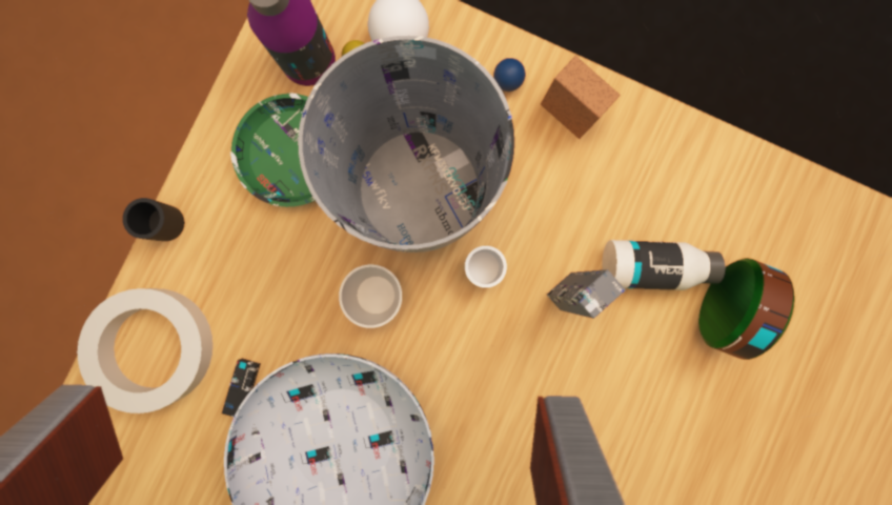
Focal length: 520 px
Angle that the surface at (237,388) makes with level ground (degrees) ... 0 degrees
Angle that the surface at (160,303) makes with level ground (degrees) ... 0 degrees
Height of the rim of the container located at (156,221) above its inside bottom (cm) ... 3.5 cm
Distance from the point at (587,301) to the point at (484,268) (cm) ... 13.3 cm
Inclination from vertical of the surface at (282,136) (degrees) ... 90 degrees
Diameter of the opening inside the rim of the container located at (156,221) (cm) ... 2.9 cm
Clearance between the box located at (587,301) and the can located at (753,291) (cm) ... 10.8 cm
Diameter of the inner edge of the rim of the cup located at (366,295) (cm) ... 5.1 cm
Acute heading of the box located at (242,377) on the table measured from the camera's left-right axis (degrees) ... 74 degrees
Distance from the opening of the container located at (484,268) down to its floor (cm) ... 3.3 cm
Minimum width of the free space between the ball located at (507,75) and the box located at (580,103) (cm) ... 2.4 cm
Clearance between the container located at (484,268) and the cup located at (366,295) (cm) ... 5.9 cm
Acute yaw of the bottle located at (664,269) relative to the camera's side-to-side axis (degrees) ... 2 degrees
